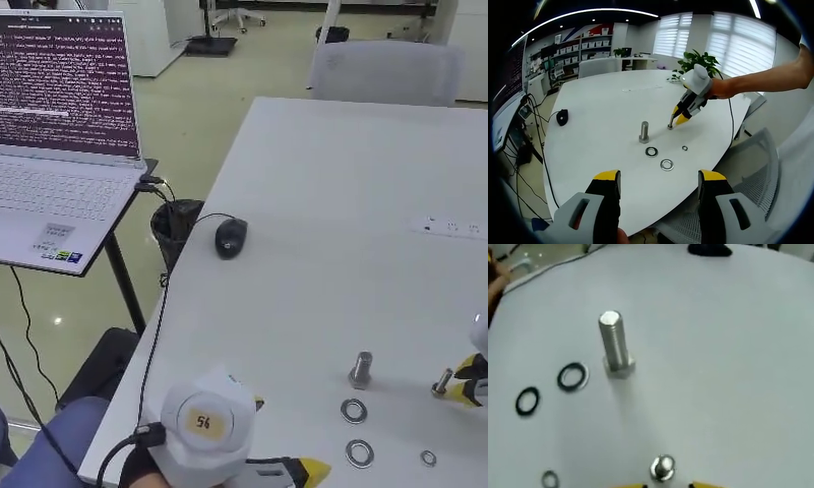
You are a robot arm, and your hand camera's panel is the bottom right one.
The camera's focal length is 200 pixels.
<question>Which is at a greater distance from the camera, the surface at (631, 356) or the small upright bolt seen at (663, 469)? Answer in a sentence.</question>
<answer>The surface at (631, 356) is further.</answer>
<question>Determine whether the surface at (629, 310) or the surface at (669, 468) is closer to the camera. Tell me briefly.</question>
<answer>Going with the surface at (669, 468).</answer>
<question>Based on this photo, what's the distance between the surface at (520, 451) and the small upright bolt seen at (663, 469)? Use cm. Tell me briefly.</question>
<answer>About 14.1 cm.</answer>
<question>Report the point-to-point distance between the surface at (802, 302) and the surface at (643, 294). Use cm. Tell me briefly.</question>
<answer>33.5 cm</answer>
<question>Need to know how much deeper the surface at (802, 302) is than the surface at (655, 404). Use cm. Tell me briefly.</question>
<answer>13.6 cm more distance.</answer>
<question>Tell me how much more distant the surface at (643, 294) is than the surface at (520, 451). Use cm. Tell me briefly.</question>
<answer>By about 13.1 cm.</answer>
